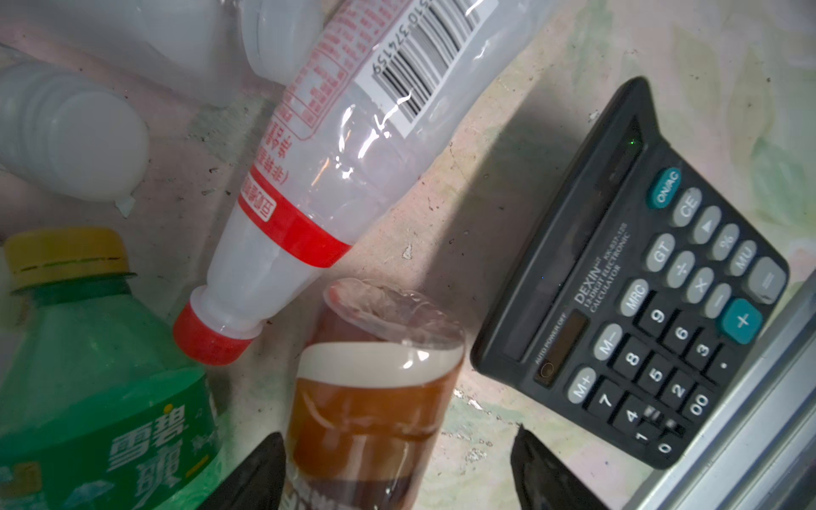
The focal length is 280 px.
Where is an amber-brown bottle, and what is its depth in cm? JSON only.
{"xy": [375, 398], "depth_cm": 8.0}
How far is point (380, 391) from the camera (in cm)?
8.0
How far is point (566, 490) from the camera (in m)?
0.067
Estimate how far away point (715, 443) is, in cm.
16.4
